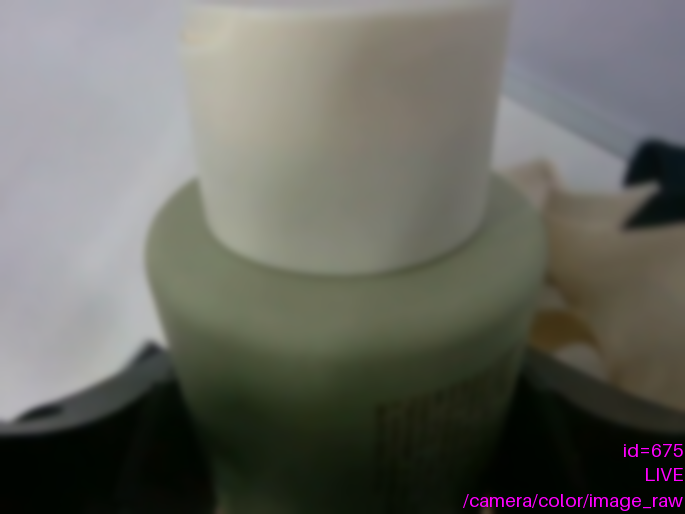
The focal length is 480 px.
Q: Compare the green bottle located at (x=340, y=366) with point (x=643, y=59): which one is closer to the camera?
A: The green bottle located at (x=340, y=366).
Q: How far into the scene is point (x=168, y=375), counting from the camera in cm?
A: 10 centimetres.
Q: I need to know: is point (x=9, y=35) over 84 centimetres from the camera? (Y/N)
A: N.
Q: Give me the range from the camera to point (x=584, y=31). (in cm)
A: 35 centimetres.
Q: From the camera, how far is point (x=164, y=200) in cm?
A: 43 centimetres.
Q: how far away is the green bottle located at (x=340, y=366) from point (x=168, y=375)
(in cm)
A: 5 centimetres.
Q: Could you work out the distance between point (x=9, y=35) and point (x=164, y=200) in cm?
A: 24 centimetres.
